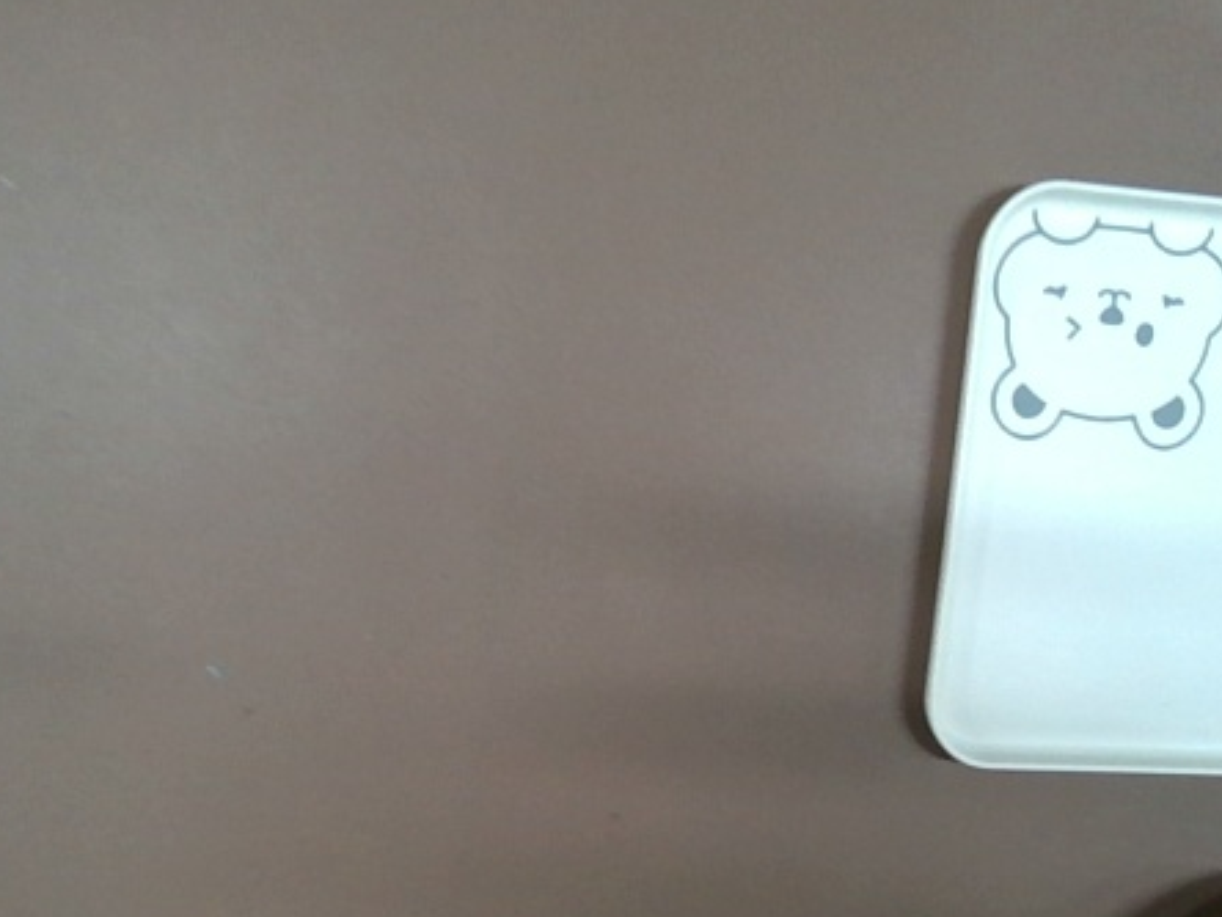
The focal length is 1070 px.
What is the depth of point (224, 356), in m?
0.449
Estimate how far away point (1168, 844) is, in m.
0.534
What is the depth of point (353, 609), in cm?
47.2
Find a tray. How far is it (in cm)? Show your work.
Position in the image: (1201, 554)
Opposite edges: (1192, 773), (1211, 201)
Span in the image = sqrt((1211 - 1192)^2 + (773 - 201)^2) = 572 px
True span ≈ 27.1 cm
Depth = focal length * true span / span in the image = 1070 * 27.1 / 572 = 50.7 cm
